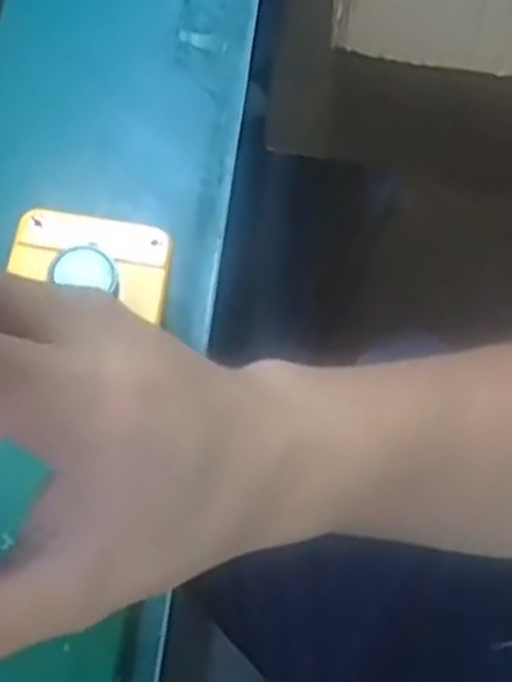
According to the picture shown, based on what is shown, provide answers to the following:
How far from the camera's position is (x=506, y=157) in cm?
73.8

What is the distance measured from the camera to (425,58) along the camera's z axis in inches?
19.44

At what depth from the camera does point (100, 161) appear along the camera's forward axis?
0.460m

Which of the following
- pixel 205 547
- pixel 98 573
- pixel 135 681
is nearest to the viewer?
pixel 98 573

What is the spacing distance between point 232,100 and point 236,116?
1.1 cm

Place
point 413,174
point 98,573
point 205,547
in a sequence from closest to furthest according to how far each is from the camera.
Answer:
point 98,573 < point 205,547 < point 413,174

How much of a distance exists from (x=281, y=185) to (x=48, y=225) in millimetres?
526

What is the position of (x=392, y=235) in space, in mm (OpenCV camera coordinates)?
(131, -103, 892)

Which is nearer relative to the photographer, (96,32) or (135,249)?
(135,249)

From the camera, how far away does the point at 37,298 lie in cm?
21.9

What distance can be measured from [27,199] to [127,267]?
10.1 cm

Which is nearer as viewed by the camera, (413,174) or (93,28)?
(93,28)

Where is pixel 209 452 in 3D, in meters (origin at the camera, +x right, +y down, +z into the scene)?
(-0.012, 0.029, 0.241)

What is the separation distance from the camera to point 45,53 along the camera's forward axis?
0.479 m

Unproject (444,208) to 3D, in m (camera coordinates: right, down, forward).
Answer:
(0.169, -0.119, 0.826)

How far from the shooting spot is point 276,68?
744 mm

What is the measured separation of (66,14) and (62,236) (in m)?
0.181

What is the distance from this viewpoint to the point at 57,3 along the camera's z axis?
1.622 feet

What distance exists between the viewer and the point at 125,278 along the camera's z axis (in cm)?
37.7

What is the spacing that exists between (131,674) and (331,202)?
1.922 ft

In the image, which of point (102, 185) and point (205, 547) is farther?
point (102, 185)

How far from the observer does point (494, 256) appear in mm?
870

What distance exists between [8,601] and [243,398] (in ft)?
0.282
